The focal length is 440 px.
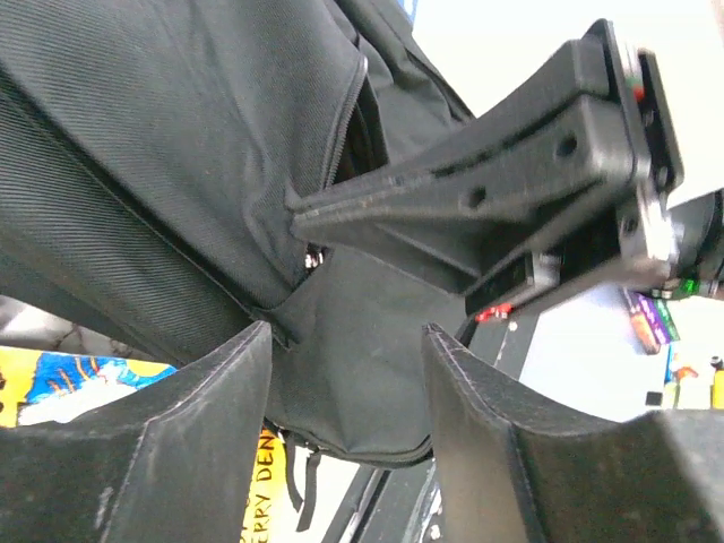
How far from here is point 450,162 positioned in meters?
0.15

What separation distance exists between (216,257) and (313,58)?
0.11 meters

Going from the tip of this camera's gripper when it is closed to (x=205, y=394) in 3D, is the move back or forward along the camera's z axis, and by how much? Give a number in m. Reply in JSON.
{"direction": "back", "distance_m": 0.061}

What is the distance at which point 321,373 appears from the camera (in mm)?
264

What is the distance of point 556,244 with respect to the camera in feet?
0.50

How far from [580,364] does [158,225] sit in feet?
2.05

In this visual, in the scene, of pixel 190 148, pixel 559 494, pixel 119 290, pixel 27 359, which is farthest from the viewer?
pixel 27 359

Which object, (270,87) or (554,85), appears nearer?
(554,85)

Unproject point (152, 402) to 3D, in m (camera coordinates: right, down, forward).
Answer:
(-0.039, 0.023, 0.081)

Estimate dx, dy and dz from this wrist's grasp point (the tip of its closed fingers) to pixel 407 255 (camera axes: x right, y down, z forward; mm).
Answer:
(25, -28, 45)

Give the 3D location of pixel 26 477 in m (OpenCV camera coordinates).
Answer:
(-0.036, 0.021, 0.047)

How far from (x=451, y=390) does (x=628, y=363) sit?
0.79 m

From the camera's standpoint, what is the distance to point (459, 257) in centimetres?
17.9

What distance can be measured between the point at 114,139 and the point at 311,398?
0.545 ft

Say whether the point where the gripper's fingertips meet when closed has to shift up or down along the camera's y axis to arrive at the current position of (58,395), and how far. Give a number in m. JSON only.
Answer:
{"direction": "down", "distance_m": 0.036}

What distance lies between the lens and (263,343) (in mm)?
135

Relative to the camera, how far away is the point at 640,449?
38mm

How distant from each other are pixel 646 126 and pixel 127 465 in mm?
149

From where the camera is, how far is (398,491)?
0.38 meters

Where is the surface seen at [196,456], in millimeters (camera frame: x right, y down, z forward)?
(-32, 34, 83)

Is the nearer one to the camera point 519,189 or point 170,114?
point 519,189

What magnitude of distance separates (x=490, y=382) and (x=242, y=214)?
5.51 inches

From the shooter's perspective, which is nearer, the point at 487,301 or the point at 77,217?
the point at 77,217

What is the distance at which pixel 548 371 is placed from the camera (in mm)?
563

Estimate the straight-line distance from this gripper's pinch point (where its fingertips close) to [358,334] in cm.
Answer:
14.2

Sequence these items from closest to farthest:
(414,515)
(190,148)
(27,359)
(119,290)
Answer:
(119,290) < (190,148) < (27,359) < (414,515)

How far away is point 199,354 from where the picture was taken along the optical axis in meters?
0.17
